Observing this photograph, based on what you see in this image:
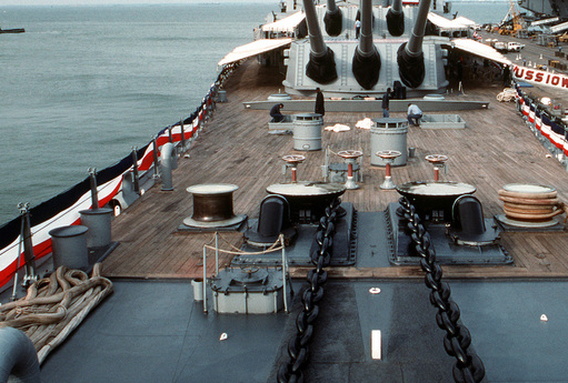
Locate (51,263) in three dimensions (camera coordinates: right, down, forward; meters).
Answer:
(-2.32, 0.71, 6.97)

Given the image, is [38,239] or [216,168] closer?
[38,239]

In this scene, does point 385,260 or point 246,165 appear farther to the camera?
point 246,165

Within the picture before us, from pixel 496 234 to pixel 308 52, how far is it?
11.8 meters

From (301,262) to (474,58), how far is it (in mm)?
26437

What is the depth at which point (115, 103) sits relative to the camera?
138ft

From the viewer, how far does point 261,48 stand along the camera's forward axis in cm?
2185

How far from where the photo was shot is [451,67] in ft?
75.9

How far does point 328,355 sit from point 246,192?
18.0ft

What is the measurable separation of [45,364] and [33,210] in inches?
86.9

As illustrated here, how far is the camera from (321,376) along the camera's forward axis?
3.93 meters

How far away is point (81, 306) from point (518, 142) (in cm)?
961

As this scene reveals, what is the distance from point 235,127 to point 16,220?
29.5 ft

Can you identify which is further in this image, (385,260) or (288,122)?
(288,122)

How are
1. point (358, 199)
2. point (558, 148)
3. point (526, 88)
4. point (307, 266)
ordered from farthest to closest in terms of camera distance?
point (526, 88), point (558, 148), point (358, 199), point (307, 266)

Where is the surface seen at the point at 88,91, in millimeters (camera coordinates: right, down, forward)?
(-13834, -7379, 47209)

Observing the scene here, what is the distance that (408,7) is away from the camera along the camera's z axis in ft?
74.4

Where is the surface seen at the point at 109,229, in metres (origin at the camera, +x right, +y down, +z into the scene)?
(-1.83, 0.38, 7.17)

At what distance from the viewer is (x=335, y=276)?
5681 millimetres

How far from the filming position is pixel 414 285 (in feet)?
17.5

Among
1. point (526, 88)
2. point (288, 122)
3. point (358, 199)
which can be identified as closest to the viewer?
point (358, 199)

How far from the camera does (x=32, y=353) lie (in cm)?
337

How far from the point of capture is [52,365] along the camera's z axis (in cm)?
483
